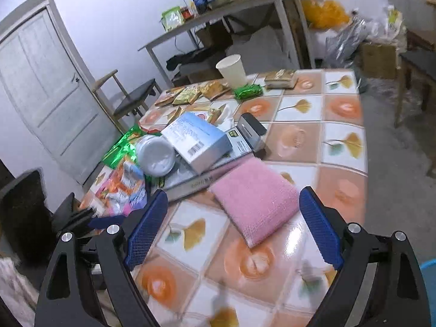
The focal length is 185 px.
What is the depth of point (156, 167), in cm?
27.8
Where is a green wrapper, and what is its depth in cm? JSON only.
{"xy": [249, 91], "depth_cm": 43.8}
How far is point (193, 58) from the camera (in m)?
1.34
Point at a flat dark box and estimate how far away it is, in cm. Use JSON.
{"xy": [249, 136], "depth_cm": 29.8}
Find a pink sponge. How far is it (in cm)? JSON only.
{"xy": [255, 202], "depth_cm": 20.6}
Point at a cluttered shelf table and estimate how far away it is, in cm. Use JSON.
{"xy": [221, 11], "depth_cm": 80.1}
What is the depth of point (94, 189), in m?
0.42
